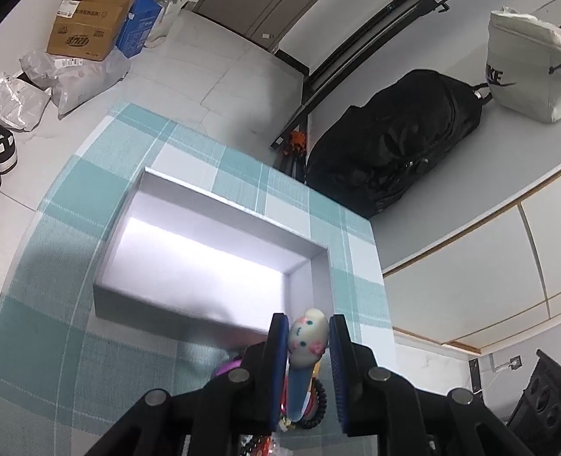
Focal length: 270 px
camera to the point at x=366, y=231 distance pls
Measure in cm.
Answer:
44.7 centimetres
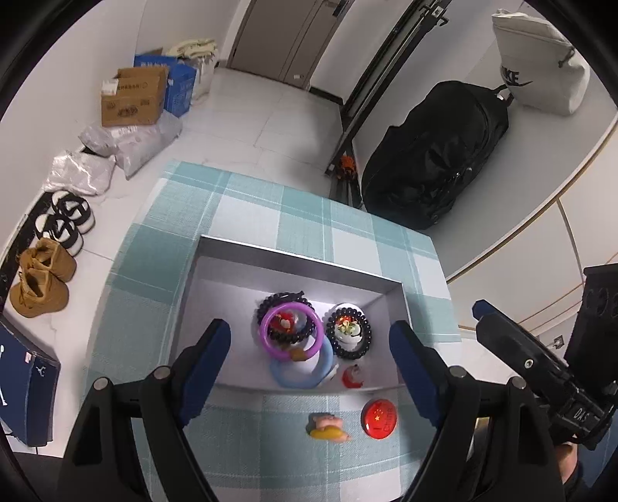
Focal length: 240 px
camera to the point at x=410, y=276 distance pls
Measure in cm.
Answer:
31.9 centimetres
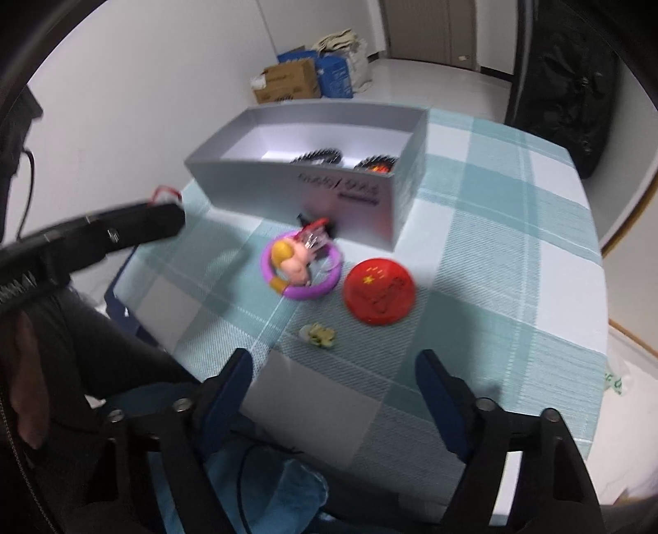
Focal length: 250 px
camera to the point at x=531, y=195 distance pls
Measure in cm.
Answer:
16.5 centimetres
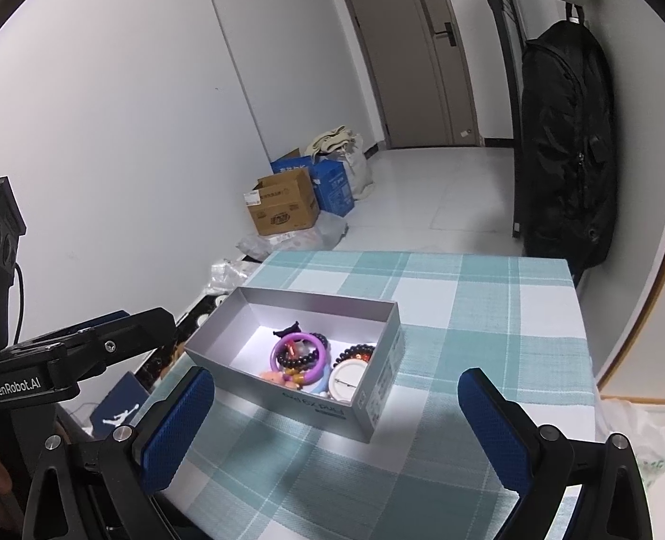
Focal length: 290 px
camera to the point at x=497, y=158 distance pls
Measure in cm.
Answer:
177.0 centimetres
